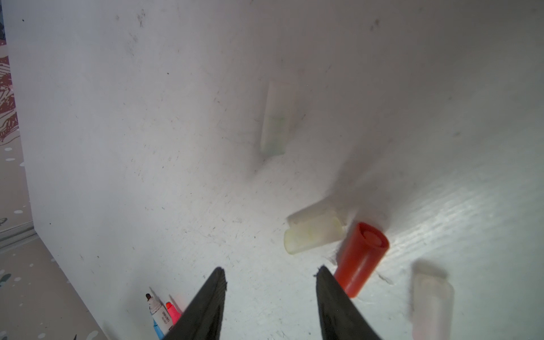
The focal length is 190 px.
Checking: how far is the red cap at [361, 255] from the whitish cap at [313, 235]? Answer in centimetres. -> 3.2
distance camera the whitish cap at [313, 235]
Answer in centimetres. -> 12.5
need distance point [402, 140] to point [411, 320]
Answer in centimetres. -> 10.0
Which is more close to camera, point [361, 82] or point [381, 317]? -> point [361, 82]
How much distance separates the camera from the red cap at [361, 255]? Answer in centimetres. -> 10.0
